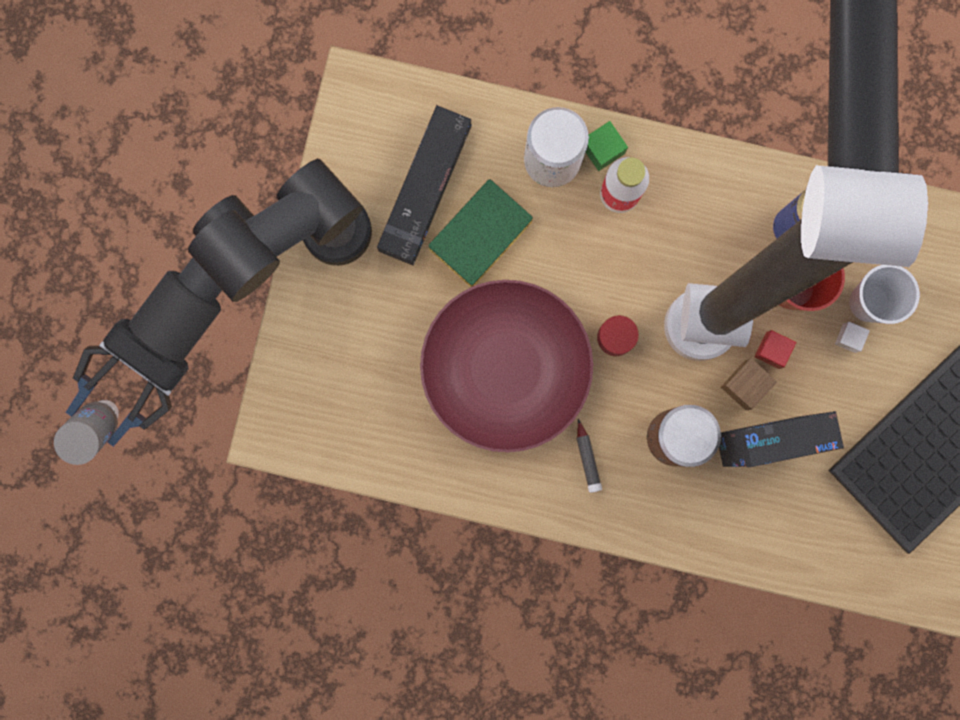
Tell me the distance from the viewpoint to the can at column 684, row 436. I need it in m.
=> 1.52
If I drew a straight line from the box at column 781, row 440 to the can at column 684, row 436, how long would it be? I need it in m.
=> 0.11
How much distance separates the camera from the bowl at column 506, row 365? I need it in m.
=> 1.65
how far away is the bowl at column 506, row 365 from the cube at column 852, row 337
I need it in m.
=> 0.39
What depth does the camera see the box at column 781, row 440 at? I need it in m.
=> 1.47
